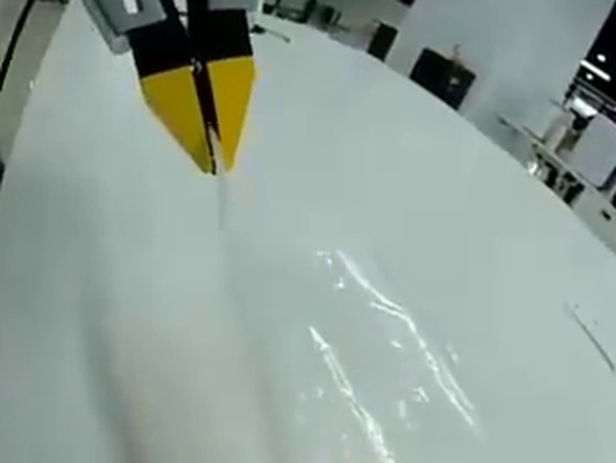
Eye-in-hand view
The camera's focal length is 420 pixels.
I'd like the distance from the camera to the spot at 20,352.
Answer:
0.159 m
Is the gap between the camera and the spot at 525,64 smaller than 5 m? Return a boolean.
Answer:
true
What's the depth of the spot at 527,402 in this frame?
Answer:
0.282 m
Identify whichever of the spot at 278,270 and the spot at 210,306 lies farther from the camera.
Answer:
the spot at 278,270
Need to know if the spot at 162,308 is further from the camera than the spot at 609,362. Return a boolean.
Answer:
false
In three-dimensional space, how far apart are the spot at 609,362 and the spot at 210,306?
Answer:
0.484 m
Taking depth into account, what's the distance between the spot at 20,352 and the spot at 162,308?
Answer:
0.083 m
